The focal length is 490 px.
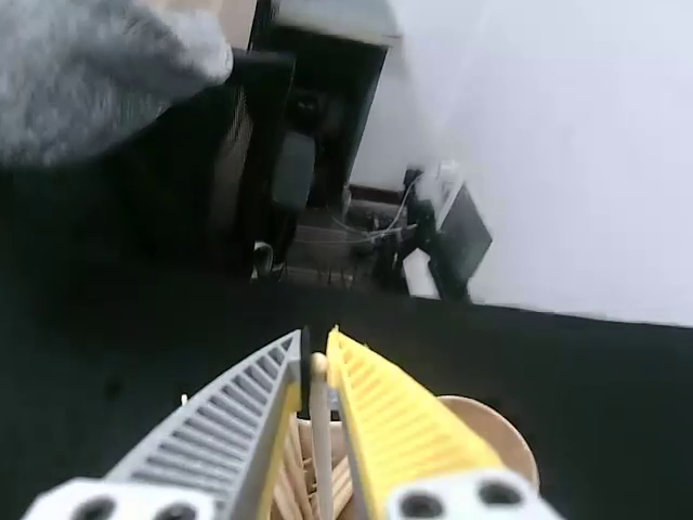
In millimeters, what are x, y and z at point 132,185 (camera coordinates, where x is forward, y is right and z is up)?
(572, -234, 79)

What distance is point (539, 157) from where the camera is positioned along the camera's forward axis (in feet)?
3.440

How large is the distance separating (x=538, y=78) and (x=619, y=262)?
0.460m

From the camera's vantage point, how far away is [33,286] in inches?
20.91

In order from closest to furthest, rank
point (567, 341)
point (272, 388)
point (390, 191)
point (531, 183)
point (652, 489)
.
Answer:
1. point (272, 388)
2. point (652, 489)
3. point (567, 341)
4. point (531, 183)
5. point (390, 191)

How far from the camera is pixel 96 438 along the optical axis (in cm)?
42.6

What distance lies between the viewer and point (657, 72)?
0.794 meters

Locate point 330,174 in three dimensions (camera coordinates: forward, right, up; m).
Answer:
(1.595, -0.013, 0.256)

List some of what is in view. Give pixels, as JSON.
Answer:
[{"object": "wooden chopstick", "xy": [323, 456]}]

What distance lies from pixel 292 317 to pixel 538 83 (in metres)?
0.823

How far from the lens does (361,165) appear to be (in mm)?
1611

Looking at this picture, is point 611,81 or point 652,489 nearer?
point 652,489

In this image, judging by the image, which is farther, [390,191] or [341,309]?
[390,191]

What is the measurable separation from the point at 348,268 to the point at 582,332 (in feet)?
3.039

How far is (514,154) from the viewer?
113.2cm

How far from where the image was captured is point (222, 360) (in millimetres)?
515

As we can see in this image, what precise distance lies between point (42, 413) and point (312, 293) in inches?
12.16

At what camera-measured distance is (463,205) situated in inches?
51.96
